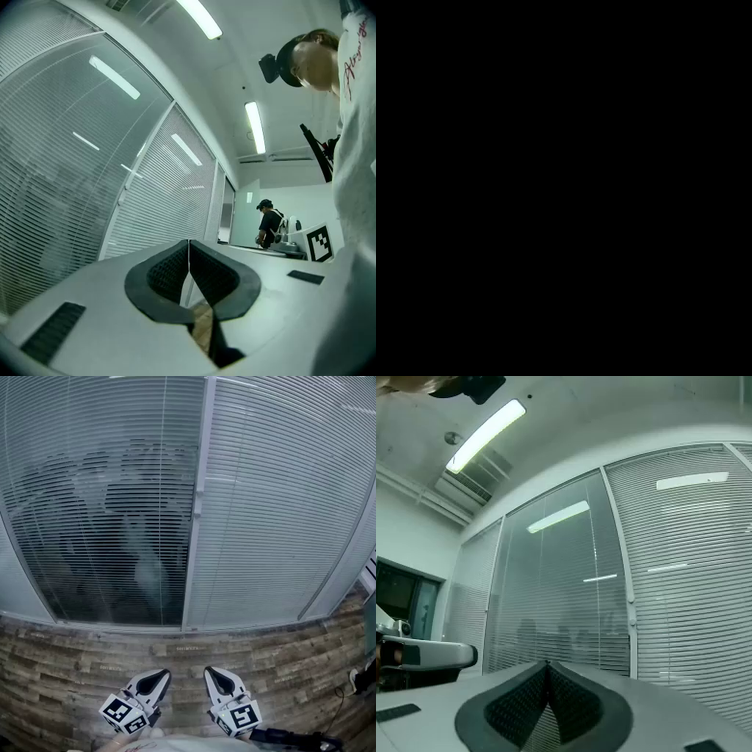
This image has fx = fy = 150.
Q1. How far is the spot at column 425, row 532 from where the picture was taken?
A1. 1.86m

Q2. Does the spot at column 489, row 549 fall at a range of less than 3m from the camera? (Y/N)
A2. Y

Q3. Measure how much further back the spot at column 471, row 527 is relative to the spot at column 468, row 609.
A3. 0.87m

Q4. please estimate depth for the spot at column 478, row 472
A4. 2.13m

